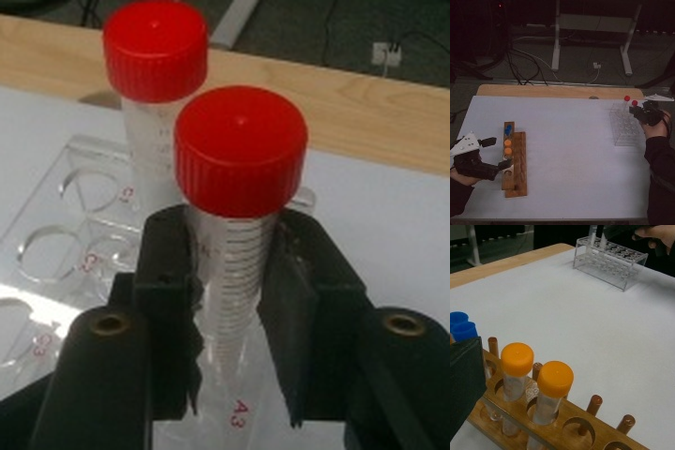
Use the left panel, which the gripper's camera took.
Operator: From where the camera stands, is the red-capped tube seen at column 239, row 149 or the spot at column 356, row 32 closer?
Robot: the red-capped tube seen at column 239, row 149
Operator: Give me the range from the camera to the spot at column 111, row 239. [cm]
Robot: ~12.6cm
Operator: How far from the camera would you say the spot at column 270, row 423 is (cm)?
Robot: ~16.9cm
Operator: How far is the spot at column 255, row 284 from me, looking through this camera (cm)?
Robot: ~9.2cm
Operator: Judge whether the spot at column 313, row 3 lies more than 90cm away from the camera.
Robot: yes
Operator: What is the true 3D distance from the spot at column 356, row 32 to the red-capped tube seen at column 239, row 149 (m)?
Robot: ~1.483m
